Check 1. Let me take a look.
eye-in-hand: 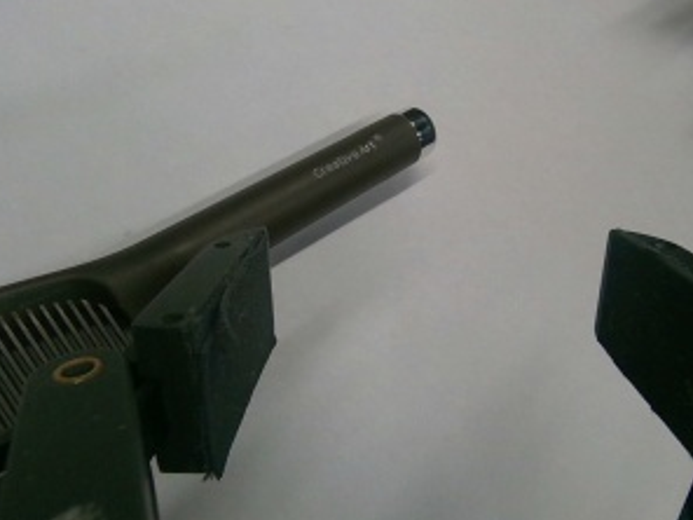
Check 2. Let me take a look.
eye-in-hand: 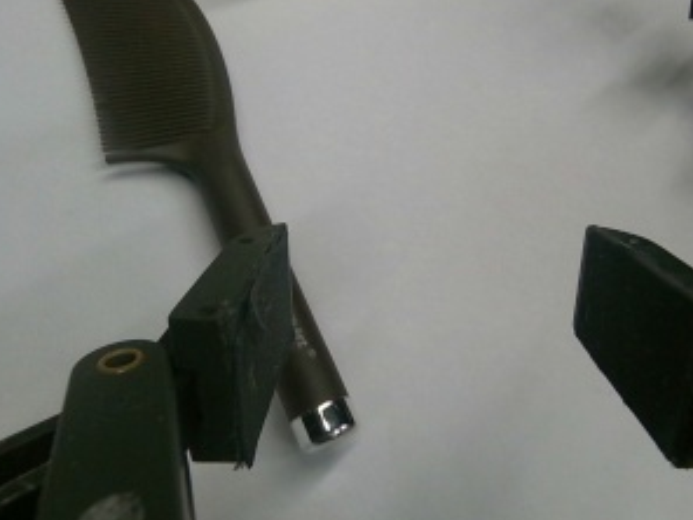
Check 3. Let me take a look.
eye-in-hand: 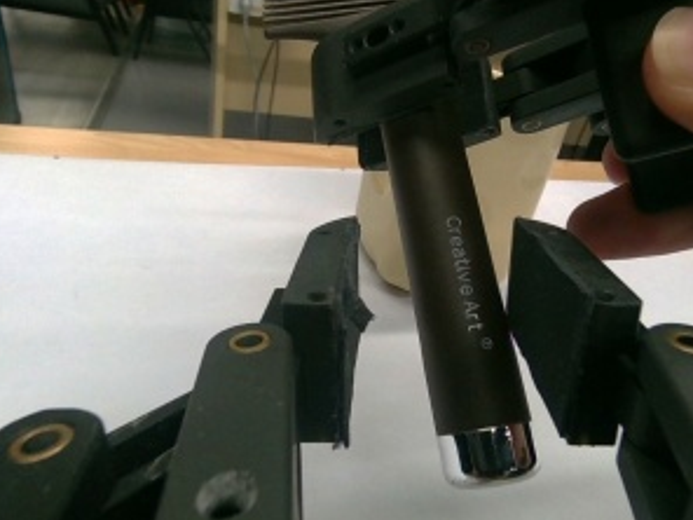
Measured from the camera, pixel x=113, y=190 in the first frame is 6.0 in away.
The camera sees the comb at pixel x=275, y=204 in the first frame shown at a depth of 5.9 in.
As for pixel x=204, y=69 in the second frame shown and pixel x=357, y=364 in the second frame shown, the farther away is pixel x=204, y=69 in the second frame shown.
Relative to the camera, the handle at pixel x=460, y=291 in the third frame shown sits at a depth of 4.0 in.
